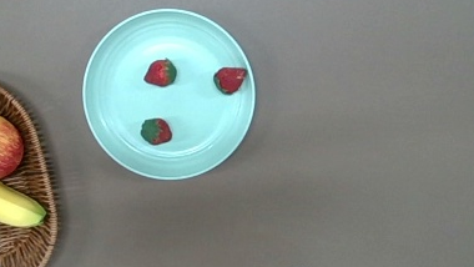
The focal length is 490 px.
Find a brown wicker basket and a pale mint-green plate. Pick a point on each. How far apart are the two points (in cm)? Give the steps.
Brown wicker basket: pixel (19, 252), depth ≈ 60.4 cm
Pale mint-green plate: pixel (211, 121), depth ≈ 57.4 cm
Difference across the image ≈ 29.1 cm
Depth difference = 60.4 - 57.4 = 3.0 cm
Total distance = √(difference across the image² + depth difference²) = √(29.1² + 3.0²) = 29.3 cm
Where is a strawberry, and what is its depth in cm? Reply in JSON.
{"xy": [230, 77], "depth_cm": 54.2}
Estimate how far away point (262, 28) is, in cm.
56.5
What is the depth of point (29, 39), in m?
0.583
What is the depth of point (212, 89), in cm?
57.1
